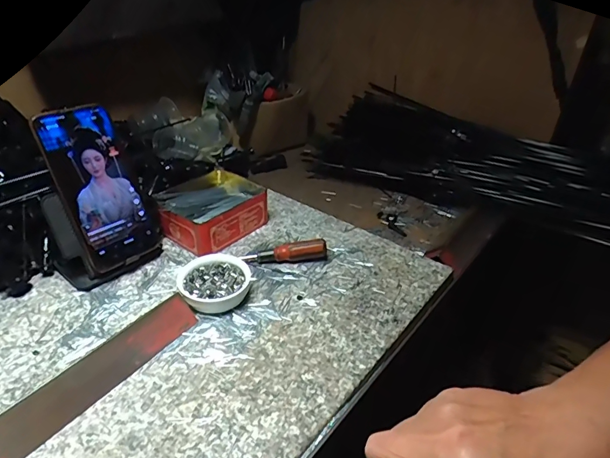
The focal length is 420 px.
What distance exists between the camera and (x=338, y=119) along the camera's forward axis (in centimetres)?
82.3

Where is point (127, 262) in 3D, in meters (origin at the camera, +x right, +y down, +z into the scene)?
(-0.198, 0.037, 0.465)

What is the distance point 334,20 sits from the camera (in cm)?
82.8

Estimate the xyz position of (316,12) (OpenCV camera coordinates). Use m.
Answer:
(0.023, -0.435, 0.844)

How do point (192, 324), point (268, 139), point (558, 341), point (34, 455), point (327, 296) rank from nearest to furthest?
point (34, 455) < point (192, 324) < point (327, 296) < point (268, 139) < point (558, 341)

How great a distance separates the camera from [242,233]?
1.787ft

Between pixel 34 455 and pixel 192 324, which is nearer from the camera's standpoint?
pixel 34 455

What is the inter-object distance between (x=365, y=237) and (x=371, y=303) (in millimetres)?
127

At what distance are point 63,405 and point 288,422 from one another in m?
0.174

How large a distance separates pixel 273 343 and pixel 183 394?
9.0 centimetres

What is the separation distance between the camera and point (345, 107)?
35.44 inches

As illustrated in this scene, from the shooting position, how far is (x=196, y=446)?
309 millimetres

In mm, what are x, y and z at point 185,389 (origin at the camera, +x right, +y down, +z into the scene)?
(-100, 134, 350)

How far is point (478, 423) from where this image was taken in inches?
8.60

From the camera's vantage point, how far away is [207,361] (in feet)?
1.234

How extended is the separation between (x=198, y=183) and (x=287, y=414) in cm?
38.2

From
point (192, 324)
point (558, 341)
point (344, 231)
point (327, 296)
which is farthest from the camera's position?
point (558, 341)

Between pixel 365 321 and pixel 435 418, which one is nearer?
pixel 435 418

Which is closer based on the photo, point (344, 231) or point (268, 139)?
point (344, 231)

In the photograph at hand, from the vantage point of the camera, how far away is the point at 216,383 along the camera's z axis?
1.167 feet

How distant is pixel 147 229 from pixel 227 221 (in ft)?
0.303

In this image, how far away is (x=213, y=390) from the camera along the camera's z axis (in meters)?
0.350

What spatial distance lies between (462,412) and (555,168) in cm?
50.5
